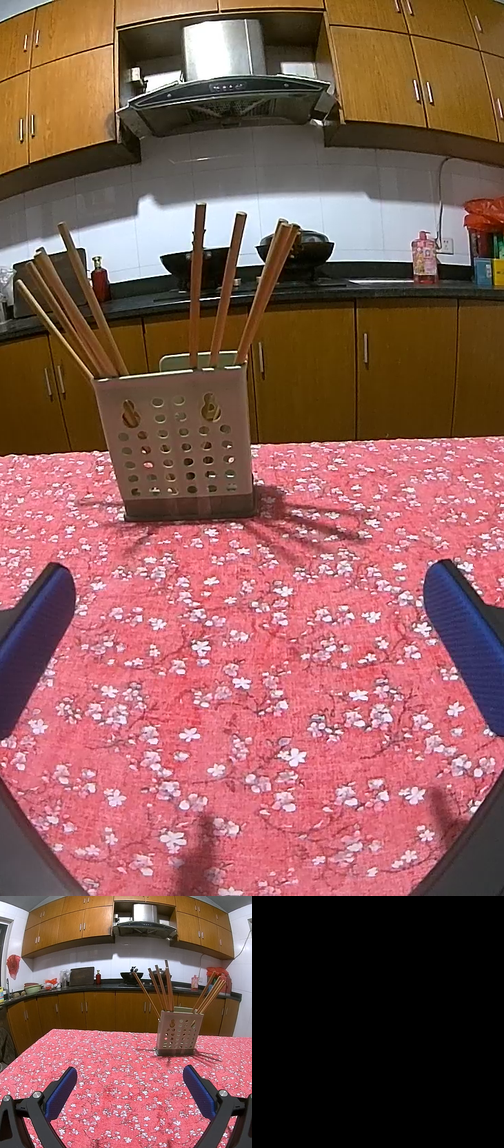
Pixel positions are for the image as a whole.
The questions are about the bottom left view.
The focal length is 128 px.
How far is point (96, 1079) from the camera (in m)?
0.281
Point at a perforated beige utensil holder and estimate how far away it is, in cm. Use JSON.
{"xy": [178, 1033], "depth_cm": 35.9}
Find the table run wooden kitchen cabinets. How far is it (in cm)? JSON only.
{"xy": [100, 1010], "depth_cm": 148.1}
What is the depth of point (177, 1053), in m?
0.385
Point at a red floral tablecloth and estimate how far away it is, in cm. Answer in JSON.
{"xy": [110, 1061], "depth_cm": 35.1}
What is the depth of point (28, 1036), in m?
1.262
